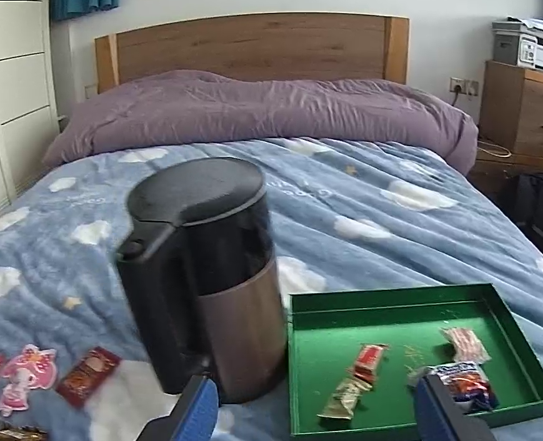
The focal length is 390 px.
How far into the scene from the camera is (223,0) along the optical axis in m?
1.675

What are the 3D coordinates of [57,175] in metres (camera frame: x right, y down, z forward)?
(-0.749, -0.181, 1.196)

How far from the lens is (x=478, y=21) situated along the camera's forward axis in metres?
1.613

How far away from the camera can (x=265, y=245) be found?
0.346m

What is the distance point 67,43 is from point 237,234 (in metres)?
2.066

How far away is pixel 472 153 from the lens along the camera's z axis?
1.293 m

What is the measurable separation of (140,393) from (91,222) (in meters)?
0.527

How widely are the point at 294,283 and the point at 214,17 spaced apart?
1.577m

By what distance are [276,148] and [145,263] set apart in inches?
37.79

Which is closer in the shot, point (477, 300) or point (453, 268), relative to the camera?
point (477, 300)

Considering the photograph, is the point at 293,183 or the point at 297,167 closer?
the point at 293,183

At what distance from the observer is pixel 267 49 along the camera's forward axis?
172.5 centimetres

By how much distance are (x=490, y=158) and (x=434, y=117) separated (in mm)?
483

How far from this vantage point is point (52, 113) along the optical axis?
5.812 feet

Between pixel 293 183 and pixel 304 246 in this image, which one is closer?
pixel 304 246

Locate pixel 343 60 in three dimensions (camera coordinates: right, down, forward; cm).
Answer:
(32.1, -78.1, 172.3)

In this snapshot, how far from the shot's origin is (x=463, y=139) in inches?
50.08

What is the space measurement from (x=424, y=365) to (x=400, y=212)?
1.360 feet

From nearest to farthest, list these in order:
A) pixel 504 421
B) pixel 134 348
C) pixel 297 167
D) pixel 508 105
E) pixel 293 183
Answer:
pixel 504 421 → pixel 134 348 → pixel 293 183 → pixel 297 167 → pixel 508 105

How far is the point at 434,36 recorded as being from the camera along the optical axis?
1680 millimetres

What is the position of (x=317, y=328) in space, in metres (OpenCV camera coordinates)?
(0.059, 0.141, 0.485)

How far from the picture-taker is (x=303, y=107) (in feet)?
4.202

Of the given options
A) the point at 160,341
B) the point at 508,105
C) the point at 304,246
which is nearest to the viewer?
the point at 160,341
